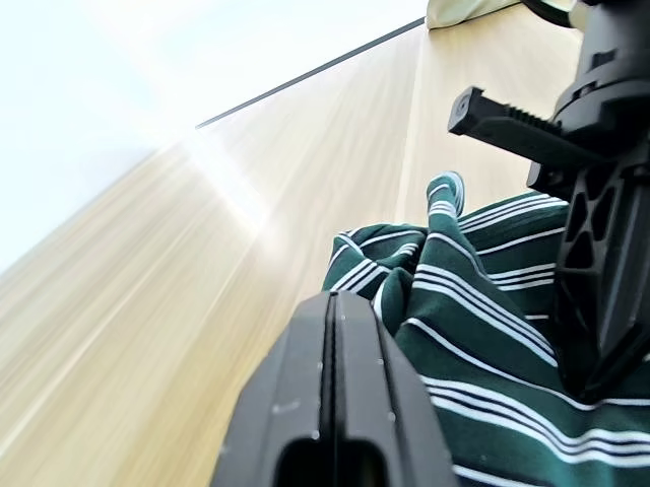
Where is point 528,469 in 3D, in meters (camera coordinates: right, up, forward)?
(0.041, -0.042, 0.063)

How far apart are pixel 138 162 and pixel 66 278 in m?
0.436

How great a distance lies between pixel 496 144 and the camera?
0.112m

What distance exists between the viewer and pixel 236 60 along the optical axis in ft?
2.373

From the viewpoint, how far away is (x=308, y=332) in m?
0.065

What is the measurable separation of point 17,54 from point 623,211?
0.854 m

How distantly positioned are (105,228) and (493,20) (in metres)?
0.619

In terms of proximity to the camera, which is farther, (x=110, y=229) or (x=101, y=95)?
(x=101, y=95)

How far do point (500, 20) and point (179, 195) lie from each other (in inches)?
19.32

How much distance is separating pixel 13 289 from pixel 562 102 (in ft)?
2.044

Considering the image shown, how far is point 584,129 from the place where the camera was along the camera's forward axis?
10.1 cm

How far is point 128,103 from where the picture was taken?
704 millimetres

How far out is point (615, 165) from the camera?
10.3cm

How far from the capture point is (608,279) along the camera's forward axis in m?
0.095

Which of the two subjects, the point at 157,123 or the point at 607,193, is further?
the point at 157,123

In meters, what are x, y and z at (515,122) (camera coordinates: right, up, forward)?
(0.062, 0.048, 0.103)

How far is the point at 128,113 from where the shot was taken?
0.703m

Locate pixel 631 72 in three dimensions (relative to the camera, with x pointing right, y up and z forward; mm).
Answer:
(95, 61, 94)

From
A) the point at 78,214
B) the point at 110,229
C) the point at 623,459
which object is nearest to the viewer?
the point at 623,459

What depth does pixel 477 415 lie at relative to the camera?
2.75 inches

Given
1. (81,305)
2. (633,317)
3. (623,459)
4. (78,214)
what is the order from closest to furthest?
(623,459)
(633,317)
(81,305)
(78,214)

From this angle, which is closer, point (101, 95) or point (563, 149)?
point (563, 149)

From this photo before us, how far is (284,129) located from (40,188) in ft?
1.547
